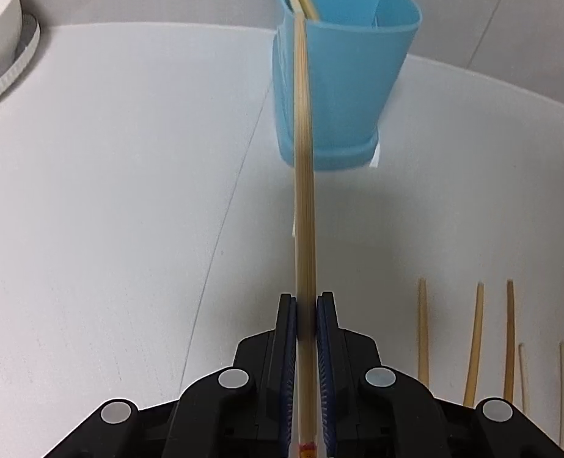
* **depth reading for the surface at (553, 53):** 27.8 cm
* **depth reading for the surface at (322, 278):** 25.5 cm
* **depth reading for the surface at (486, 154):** 30.7 cm
